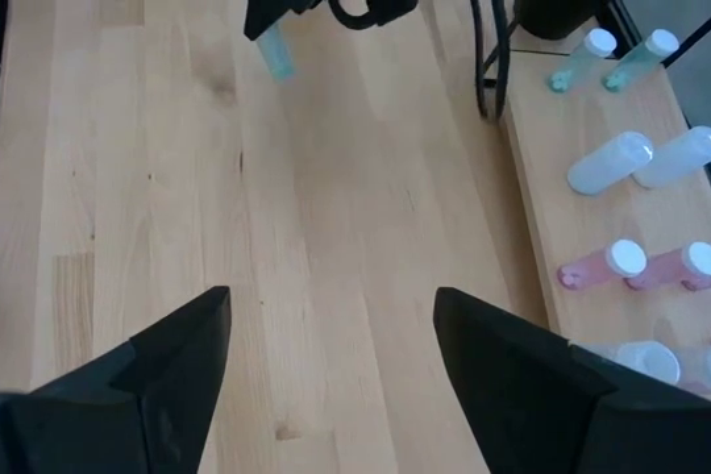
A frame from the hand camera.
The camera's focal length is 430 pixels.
finger alignment to the white translucent bottle at pixel <597, 48>	Right: 0.26 m; up: 0.08 m.
approach-axis distance from the jaw tips to the white translucent bottle at pixel <597, 48>	0.33 m.
